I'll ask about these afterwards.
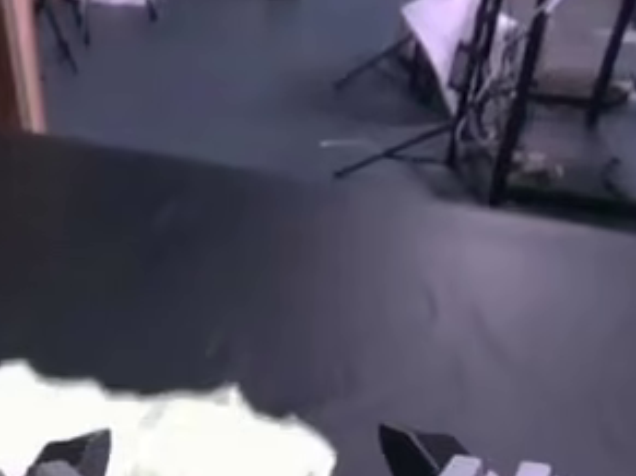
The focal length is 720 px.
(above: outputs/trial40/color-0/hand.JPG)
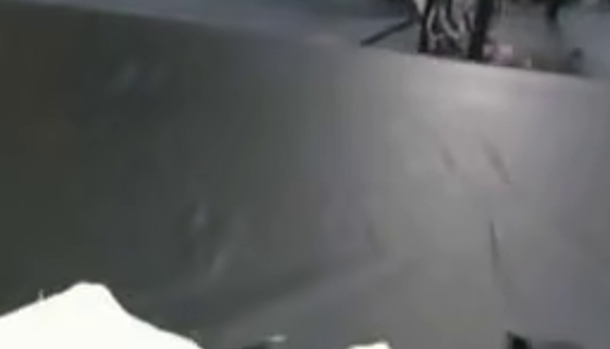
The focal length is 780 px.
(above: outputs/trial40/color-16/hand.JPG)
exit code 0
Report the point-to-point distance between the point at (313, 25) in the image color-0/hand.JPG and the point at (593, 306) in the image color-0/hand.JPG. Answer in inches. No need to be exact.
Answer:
165
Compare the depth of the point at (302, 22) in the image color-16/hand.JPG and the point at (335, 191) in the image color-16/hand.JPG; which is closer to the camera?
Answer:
point at (335, 191) in the image color-16/hand.JPG
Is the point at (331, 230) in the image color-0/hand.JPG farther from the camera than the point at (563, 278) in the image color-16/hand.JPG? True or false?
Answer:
True.
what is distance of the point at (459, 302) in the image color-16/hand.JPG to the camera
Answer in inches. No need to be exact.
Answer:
13
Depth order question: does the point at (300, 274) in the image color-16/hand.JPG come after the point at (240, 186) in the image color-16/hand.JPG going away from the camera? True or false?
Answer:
False.
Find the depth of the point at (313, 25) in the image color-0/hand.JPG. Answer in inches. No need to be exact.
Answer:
175
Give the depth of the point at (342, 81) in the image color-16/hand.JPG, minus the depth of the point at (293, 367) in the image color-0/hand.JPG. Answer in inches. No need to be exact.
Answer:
4
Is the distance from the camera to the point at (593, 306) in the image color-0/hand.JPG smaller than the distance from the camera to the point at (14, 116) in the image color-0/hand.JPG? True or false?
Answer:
True.
